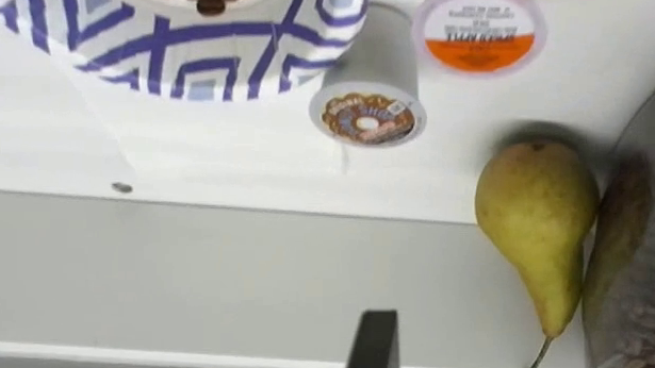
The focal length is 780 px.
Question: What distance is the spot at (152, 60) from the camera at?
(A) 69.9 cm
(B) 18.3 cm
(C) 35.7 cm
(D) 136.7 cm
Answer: (C) 35.7 cm

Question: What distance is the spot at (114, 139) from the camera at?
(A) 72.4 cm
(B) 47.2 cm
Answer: (B) 47.2 cm

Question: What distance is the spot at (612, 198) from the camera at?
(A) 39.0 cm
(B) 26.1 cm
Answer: (A) 39.0 cm

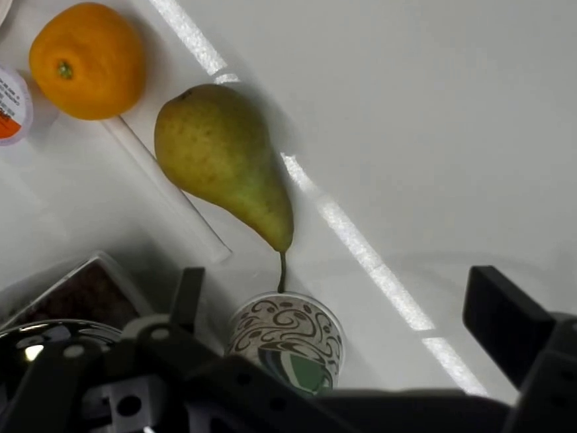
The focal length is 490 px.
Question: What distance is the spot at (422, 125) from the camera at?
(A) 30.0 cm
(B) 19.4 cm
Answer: (A) 30.0 cm

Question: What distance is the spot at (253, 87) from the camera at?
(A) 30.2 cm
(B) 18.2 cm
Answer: (A) 30.2 cm

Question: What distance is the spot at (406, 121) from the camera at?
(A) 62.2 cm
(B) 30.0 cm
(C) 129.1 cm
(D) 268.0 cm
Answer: (B) 30.0 cm

